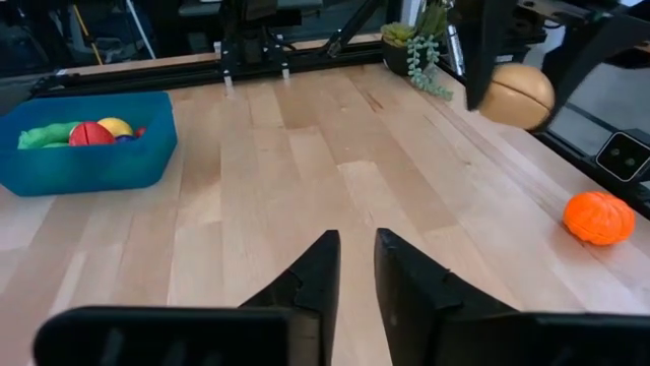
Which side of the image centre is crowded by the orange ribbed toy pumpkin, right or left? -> Right
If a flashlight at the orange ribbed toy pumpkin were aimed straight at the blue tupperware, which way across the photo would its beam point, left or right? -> Left
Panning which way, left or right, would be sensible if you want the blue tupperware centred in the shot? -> Left
